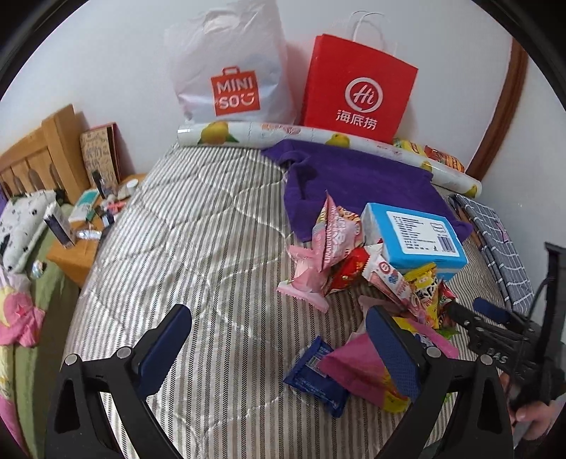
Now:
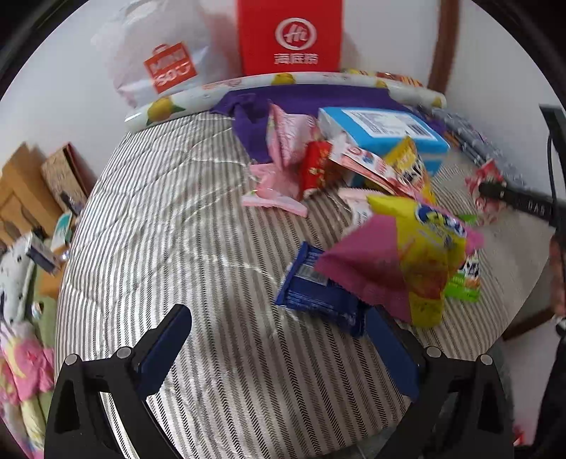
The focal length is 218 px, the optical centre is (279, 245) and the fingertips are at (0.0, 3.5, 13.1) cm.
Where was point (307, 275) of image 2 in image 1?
[314, 366]
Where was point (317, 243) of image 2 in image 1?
[328, 337]
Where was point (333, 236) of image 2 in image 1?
[342, 333]
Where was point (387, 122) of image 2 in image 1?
[422, 233]
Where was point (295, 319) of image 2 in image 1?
[295, 393]
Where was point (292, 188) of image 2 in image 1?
[322, 281]
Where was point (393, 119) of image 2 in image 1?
[428, 228]
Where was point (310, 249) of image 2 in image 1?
[321, 344]
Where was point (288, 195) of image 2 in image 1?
[317, 290]
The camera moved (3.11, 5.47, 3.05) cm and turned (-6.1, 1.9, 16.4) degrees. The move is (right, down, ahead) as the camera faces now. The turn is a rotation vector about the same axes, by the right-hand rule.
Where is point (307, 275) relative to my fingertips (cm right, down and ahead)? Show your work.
Same point in image 1: (314, 366)
Lens distortion: too large to triangulate
Depth by eye ~ 14.6 cm
Right of the camera = (x - centre x) * depth / focal length = (307 - 279) * 14.6 / 218 = 1.9 cm
Down from the camera = (y - centre y) * depth / focal length = (275 - 245) * 14.6 / 218 = 2.0 cm
From the fingertips = (right, down, depth) - fingertips = (1.9, 2.0, 14.6) - (0.0, 3.5, 13.1) = (1.9, -1.5, 1.5) cm
Between the fingers? no
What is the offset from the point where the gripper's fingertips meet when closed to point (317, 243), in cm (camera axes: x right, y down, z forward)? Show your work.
Same point in image 1: (328, 337)
Lens distortion: too large to triangulate
Depth by eye ~ 17.7 cm
Right of the camera = (x - centre x) * depth / focal length = (317 - 279) * 17.7 / 218 = 3.1 cm
Down from the camera = (y - centre y) * depth / focal length = (243 - 245) * 17.7 / 218 = -0.2 cm
From the fingertips = (right, down, depth) - fingertips = (3.1, -0.2, 17.7) - (0.0, 3.5, 13.1) = (3.1, -3.7, 4.6) cm
Between the fingers? no
